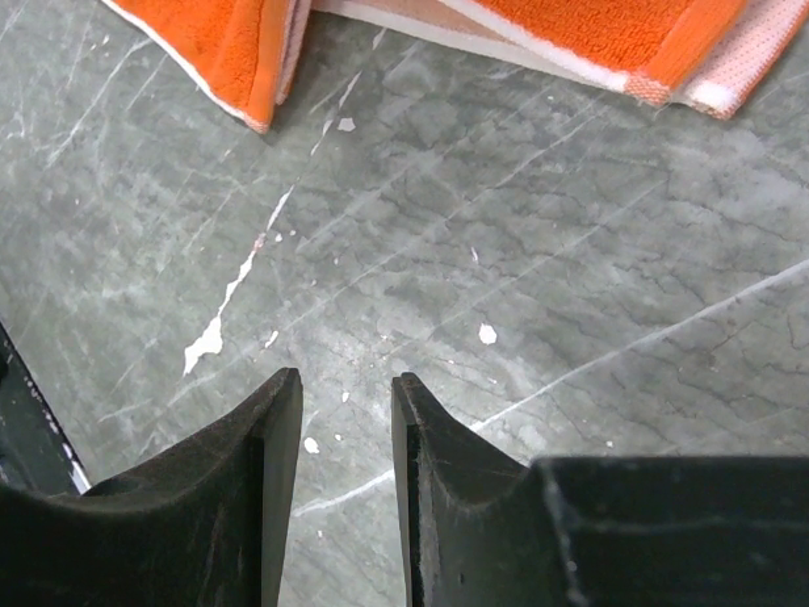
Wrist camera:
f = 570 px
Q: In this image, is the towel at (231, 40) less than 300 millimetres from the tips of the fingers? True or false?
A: True.
